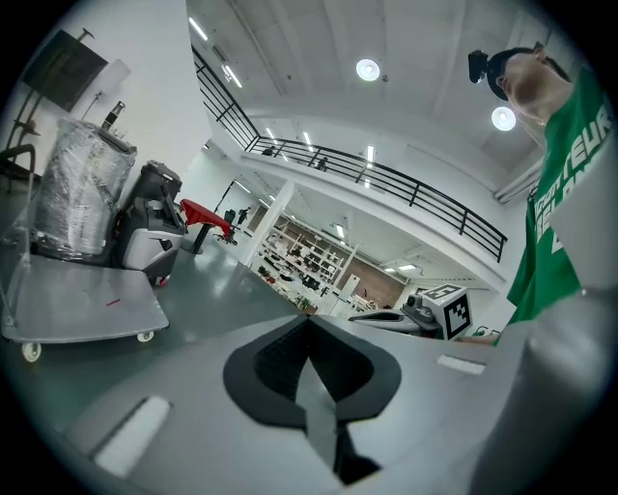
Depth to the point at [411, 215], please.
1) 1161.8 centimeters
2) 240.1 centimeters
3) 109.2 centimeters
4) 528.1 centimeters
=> 2) 240.1 centimeters
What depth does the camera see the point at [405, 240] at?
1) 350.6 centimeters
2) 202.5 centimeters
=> 1) 350.6 centimeters
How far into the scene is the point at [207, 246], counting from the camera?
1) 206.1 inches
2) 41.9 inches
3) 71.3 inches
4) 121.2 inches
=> 4) 121.2 inches
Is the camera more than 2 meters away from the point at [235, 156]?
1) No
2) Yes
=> 2) Yes
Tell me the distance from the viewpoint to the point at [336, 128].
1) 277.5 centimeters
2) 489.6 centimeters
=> 2) 489.6 centimeters
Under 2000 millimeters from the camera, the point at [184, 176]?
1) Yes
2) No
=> 2) No
